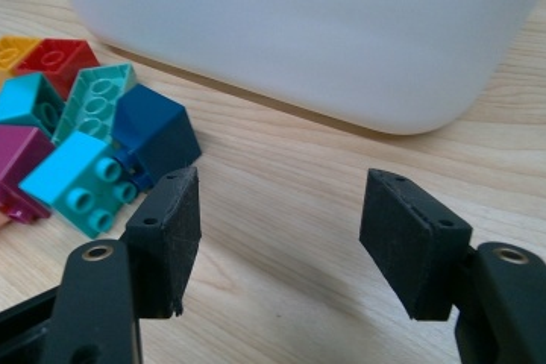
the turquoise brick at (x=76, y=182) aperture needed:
3.4 cm
